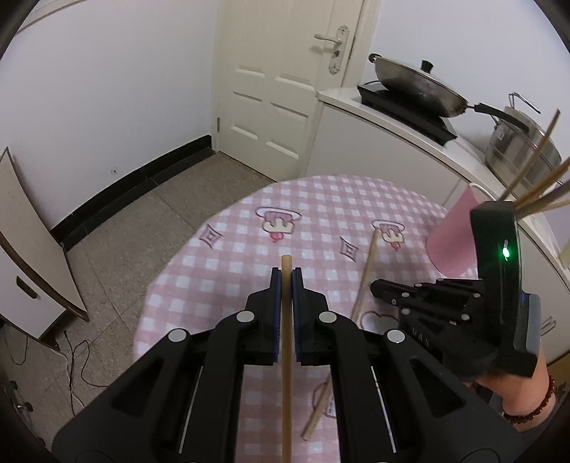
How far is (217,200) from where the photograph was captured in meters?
1.24

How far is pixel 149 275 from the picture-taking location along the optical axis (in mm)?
848

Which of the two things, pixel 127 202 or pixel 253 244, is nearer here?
pixel 253 244

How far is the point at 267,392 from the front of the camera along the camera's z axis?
0.431 ft

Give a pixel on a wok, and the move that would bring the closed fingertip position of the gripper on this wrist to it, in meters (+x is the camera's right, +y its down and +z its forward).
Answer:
(417, 89), offset (0.335, -0.368, 0.288)

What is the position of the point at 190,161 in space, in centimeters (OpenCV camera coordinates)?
(-70.2, -42.5, 146.7)

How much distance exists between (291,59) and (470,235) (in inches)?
43.70

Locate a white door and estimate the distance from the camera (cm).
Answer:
[281, 89], 103.9 cm

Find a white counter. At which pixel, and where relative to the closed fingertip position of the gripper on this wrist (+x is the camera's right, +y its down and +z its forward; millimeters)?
[392,142], offset (243, -211, 314)

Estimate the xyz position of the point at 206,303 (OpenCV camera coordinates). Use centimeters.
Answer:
(-7.1, 7.4, 17.5)

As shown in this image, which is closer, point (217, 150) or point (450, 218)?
point (450, 218)

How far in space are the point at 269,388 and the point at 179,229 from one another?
1.08 meters

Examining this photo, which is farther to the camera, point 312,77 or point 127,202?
point 127,202

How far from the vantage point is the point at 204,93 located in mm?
1280

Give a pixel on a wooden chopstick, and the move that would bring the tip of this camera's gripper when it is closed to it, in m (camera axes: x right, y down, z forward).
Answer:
(286, 356), offset (0.000, 0.042, -0.024)

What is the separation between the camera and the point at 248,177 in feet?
4.74

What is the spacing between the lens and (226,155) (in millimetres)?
1586

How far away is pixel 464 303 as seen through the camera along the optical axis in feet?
0.44

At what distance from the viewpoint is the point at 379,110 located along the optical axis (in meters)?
0.48

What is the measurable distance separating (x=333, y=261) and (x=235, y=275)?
0.10 meters

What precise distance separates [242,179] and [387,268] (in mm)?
1297

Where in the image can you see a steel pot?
(517, 150)

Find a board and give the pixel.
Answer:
(25, 232)
